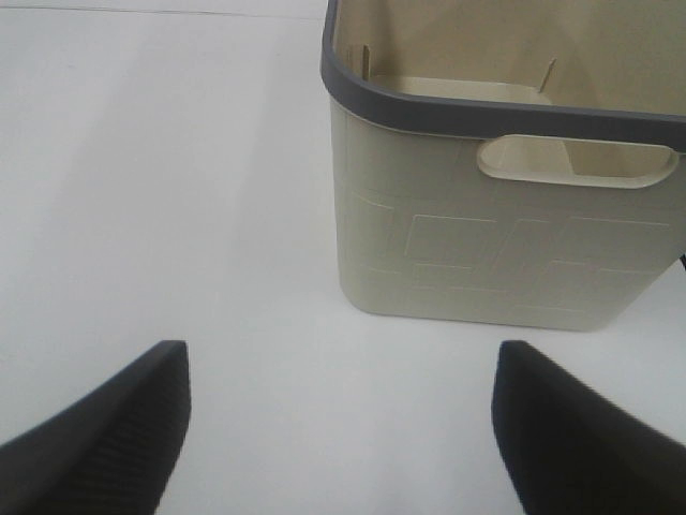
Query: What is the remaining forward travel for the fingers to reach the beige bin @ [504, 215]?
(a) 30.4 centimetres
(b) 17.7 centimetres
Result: (b)
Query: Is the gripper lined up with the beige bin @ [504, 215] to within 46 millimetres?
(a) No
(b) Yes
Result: (a)
